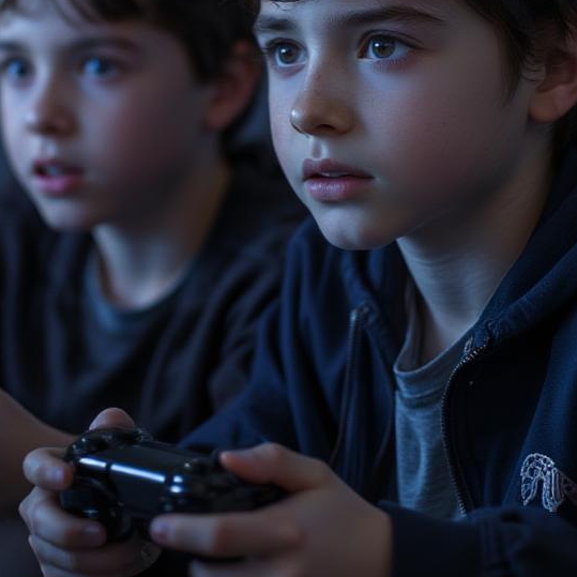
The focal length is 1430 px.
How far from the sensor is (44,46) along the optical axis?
121 cm

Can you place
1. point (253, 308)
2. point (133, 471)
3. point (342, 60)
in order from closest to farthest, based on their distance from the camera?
point (133, 471), point (342, 60), point (253, 308)

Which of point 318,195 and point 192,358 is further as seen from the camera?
point 192,358

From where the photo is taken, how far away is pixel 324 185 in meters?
0.86

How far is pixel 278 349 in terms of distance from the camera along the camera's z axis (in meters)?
1.07

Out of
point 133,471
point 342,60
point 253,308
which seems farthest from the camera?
point 253,308

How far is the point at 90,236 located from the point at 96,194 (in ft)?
0.56

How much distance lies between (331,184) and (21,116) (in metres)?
0.45

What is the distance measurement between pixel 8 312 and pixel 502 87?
2.11ft

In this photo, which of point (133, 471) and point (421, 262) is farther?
point (421, 262)

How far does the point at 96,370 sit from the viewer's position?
4.18 ft

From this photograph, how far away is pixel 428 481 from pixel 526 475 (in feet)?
0.38

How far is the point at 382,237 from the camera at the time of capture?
863 mm

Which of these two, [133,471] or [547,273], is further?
[547,273]

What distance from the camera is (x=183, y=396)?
120cm

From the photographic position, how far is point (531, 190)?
0.94 metres

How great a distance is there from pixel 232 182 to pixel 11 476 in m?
0.42

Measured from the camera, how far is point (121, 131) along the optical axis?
1.21 m

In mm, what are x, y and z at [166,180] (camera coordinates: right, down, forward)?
(-109, -97, 1274)

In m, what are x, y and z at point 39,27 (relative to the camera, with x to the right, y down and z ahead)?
(-0.21, -0.22, 1.21)

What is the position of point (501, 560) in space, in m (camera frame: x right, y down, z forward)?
(0.10, 0.13, 0.69)

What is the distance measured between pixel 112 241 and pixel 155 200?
68 mm

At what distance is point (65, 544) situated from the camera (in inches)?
30.6
